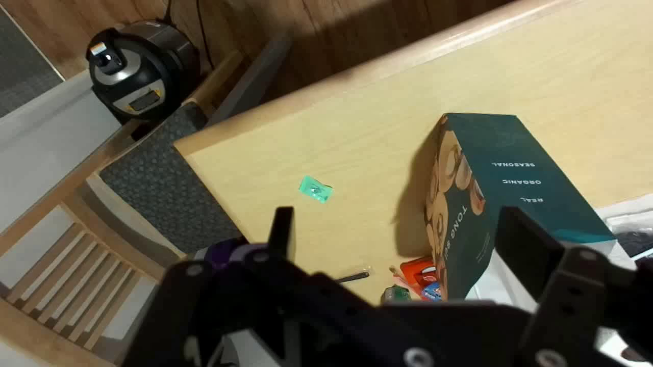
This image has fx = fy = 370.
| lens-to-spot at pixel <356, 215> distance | 70.9 centimetres. |
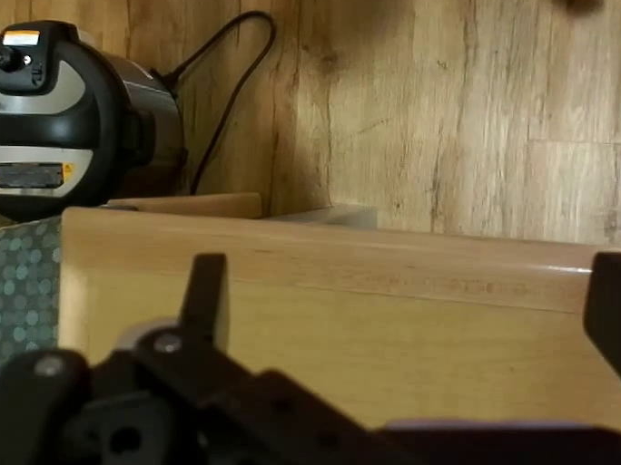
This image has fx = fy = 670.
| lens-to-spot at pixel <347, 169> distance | 108.5 centimetres. |
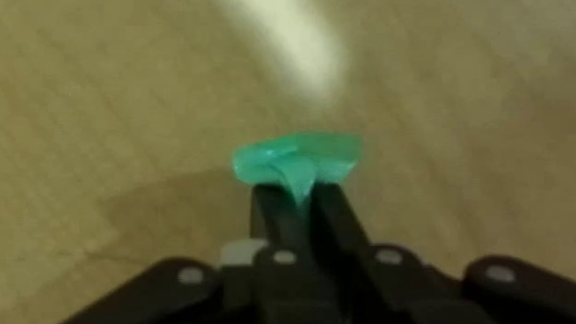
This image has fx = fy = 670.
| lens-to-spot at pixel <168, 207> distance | 19.3 centimetres. |
